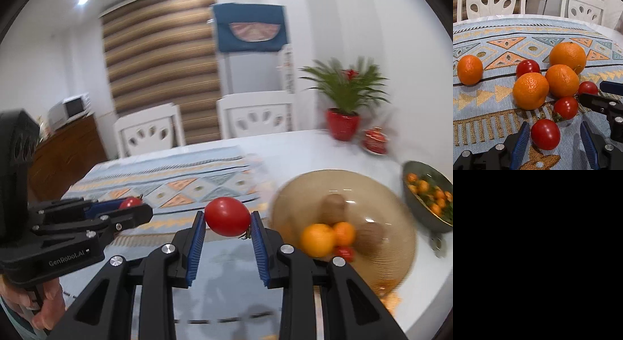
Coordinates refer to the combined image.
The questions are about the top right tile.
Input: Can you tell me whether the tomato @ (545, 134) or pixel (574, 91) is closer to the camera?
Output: It's the tomato @ (545, 134).
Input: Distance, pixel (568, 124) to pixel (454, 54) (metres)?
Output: About 0.237 m apart.
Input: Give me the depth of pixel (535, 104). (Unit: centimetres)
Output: It's about 12.5 cm away.
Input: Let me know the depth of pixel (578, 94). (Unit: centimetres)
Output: Depth: 16.4 cm.
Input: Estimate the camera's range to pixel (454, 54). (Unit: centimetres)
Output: 19.1 cm or so.
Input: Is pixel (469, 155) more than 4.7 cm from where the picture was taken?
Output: Yes.
